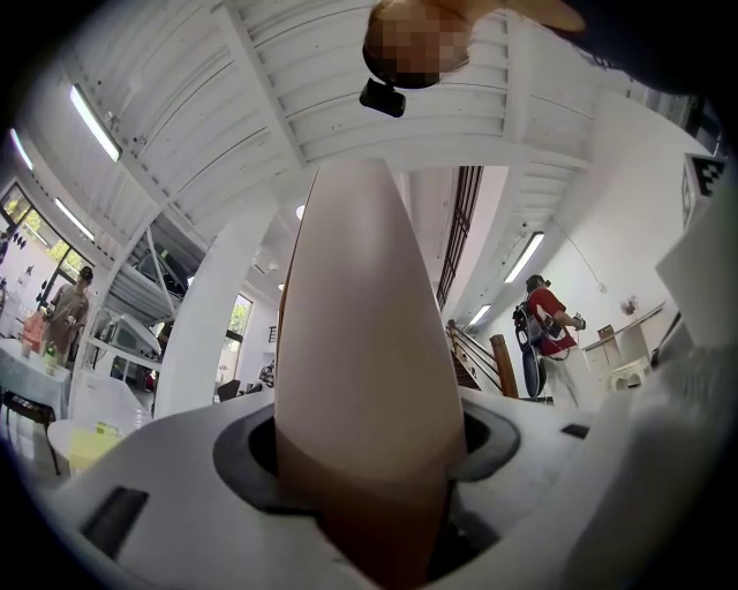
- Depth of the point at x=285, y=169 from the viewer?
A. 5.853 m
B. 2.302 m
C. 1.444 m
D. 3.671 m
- C.
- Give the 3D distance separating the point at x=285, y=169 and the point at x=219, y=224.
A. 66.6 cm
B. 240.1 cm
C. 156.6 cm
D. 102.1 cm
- D.
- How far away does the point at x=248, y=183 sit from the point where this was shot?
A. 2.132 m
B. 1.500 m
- B.
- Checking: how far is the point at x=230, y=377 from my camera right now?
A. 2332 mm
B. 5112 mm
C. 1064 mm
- B.
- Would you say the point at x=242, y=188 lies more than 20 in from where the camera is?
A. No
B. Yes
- B.
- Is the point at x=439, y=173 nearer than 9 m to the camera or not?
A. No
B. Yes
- B.
